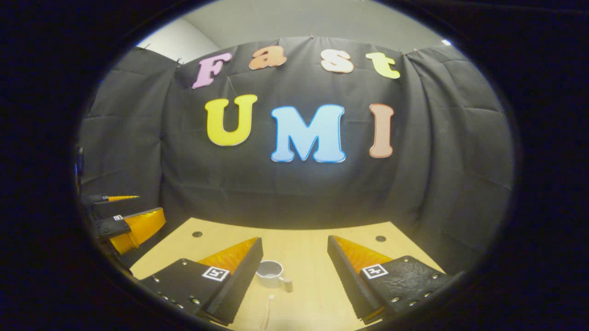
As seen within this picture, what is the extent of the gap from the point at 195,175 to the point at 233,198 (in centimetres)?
29.0

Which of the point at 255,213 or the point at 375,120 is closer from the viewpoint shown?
the point at 375,120

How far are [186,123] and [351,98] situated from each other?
0.975 m

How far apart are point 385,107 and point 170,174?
1.361m

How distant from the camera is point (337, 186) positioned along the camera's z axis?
715 millimetres

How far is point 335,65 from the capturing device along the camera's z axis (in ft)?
2.162

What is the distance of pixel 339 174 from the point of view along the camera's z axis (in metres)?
0.703

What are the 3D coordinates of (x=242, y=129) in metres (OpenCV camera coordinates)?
(-0.279, -0.238, 0.716)

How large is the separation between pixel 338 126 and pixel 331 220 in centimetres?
56.2

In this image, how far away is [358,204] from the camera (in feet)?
2.382

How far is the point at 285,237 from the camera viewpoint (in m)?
0.591

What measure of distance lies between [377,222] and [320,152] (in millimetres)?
588

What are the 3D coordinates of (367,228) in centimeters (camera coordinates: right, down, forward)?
(35.7, 33.3, 60.8)

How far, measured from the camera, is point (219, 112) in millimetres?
711

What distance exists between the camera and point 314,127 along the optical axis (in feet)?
2.229

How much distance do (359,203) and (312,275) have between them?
0.501m

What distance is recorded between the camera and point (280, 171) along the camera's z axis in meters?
0.729

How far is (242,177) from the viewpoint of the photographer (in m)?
0.745

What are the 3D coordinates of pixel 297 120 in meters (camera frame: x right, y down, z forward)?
(0.011, -0.271, 0.683)
